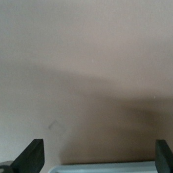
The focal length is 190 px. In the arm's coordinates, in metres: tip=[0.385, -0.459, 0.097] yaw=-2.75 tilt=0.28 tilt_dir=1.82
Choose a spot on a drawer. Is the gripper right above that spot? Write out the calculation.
Drawer: at (139, 168)
Where the gripper would land: (106, 95)
Error right in the image ≈ 0.048 m
Error up in the image ≈ -0.119 m
Image right, in the arm's axes = (cos(yaw), sin(yaw)) = (cos(-2.75), sin(-2.75)) = (-0.924, -0.382)
Image up, in the arm's axes = (-sin(yaw), cos(yaw)) = (0.382, -0.924)
Move = error right · image right + error up · image up = 0.048 · (-0.924, -0.382) + (-0.119) · (0.382, -0.924) = (-0.090, 0.092) m
Target = tip + move = (0.385, -0.459) + (-0.090, 0.092) = (0.295, -0.367) m
Distance to move = √((-0.090)² + 0.092²) = 0.129 m
Lined up (within 0.02 m)? 0.129 ≥ 0.02, so no
